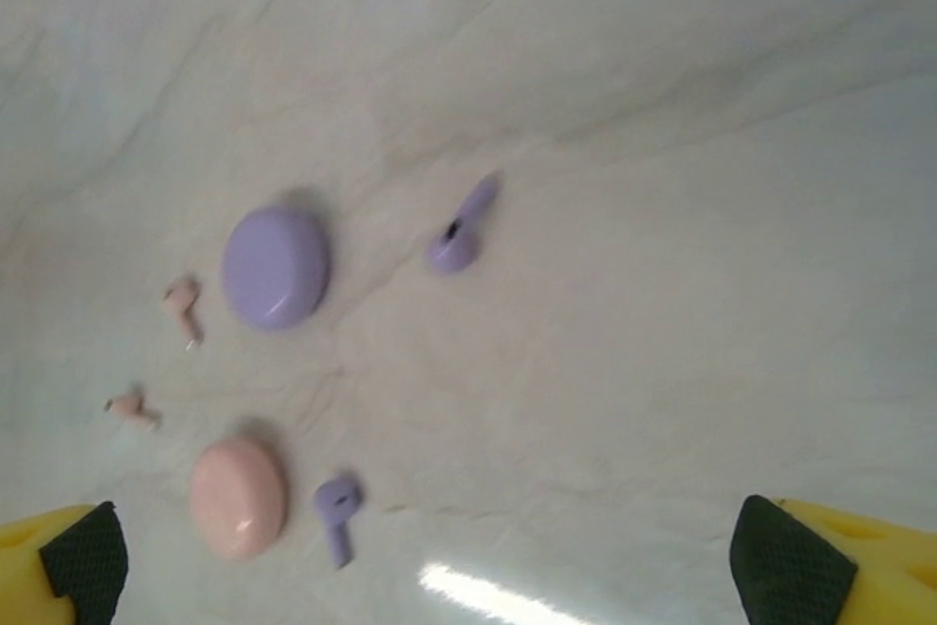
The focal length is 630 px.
Q1. When painting this scene from back to front, would the pale pink earbud @ column 127, row 407 be painted after the purple earbud @ column 454, row 249?
A1. No.

Q2. If the purple earbud @ column 454, row 249 and the pale pink earbud @ column 127, row 407 were both pushed rightward across the camera's view, which of the pale pink earbud @ column 127, row 407 or the purple earbud @ column 454, row 249 would be in the lead?
A2. The purple earbud.

Q3. For an observer opposite the camera and looking at it, does the purple earbud @ column 454, row 249 appear to the right of the pale pink earbud @ column 127, row 407?
A3. No.

Q4. To slide the round purple case @ column 276, row 252 toward the centre of the photo, which side of it should you push on, right or left?
A4. Left.

